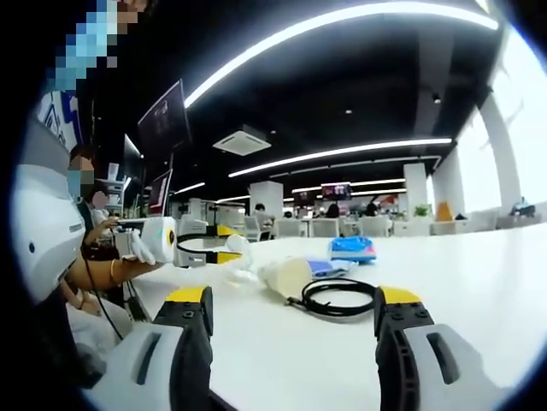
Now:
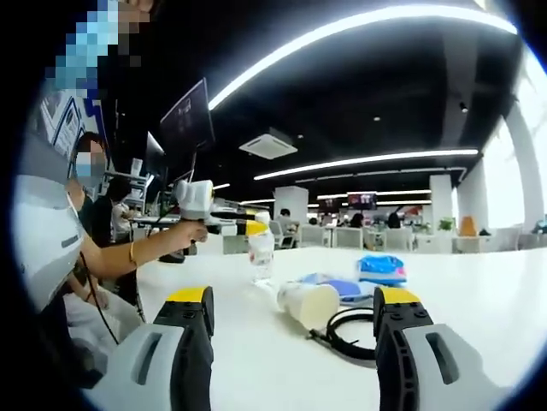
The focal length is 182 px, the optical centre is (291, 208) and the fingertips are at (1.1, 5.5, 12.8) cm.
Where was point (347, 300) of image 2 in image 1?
[320, 275]
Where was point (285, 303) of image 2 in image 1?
[264, 278]
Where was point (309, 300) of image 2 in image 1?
[284, 271]
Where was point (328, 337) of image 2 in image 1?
[304, 302]
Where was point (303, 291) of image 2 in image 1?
[277, 264]
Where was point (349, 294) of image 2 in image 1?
[322, 269]
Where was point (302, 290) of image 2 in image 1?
[276, 264]
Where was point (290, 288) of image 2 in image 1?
[267, 264]
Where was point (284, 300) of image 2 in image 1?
[263, 275]
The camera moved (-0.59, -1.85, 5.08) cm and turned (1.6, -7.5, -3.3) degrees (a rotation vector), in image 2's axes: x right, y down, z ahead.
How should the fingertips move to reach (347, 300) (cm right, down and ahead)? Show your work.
Same point in image 1: (320, 275)
Lens distortion: too large to triangulate
Estimated depth ≈ 31.9 cm
Right of the camera ≈ 11.3 cm
Down from the camera ≈ 18.7 cm
Offset = (right, down, depth) − fingertips = (11.3, 18.7, 31.9) − (1.1, 5.5, 12.8) = (10.2, 13.2, 19.1) cm
Between the fingers? no
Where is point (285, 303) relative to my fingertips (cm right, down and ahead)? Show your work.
Same point in image 1: (264, 278)
Lens distortion: too large to triangulate
Estimated depth ≈ 25.8 cm
Right of the camera ≈ -0.8 cm
Down from the camera ≈ 15.0 cm
Offset = (right, down, depth) − fingertips = (-0.8, 15.0, 25.8) − (1.1, 5.5, 12.8) = (-1.9, 9.5, 13.0) cm
Between the fingers? no
